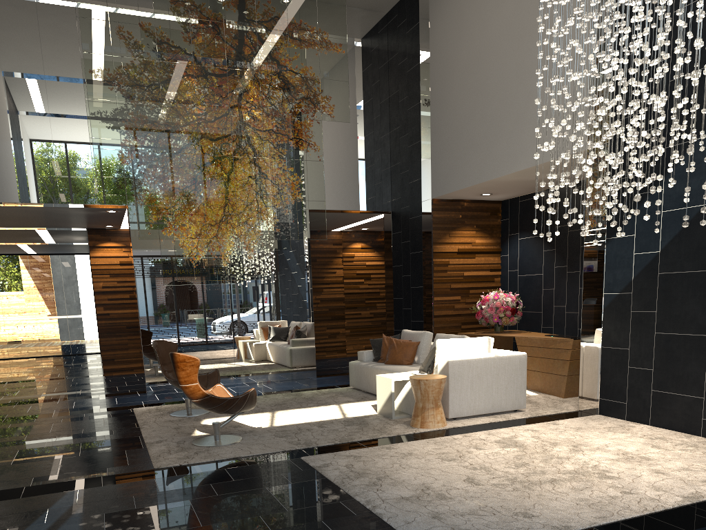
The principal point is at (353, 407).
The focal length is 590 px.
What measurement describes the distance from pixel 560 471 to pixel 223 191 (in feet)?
20.4

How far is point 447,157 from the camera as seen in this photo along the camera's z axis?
864 cm

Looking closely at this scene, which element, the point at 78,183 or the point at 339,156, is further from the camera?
the point at 339,156

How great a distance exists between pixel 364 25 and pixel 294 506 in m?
8.96

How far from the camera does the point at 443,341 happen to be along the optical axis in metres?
6.49

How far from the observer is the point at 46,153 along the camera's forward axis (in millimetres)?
8244

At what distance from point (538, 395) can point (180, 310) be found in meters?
5.49

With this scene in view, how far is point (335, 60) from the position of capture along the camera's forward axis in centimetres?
869

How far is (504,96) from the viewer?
290 inches

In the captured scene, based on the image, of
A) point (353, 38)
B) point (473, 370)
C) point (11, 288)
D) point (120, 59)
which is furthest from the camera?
point (11, 288)

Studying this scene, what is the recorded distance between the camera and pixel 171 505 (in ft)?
13.5

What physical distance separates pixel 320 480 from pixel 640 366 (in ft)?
11.6

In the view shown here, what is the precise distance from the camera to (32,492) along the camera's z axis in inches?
177

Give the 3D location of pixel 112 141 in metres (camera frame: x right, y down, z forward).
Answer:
(-3.13, -3.46, 7.72)

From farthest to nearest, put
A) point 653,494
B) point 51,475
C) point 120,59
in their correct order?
point 120,59 > point 51,475 > point 653,494

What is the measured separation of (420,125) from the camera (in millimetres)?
9213

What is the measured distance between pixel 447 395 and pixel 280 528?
3242 millimetres

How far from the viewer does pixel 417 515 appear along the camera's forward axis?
3.72m

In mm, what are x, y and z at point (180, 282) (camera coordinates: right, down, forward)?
(-2662, -1938, 9201)

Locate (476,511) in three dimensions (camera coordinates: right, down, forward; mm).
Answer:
(778, 655, 3758)

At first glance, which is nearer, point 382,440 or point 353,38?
point 382,440

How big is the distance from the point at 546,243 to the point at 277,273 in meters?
4.22
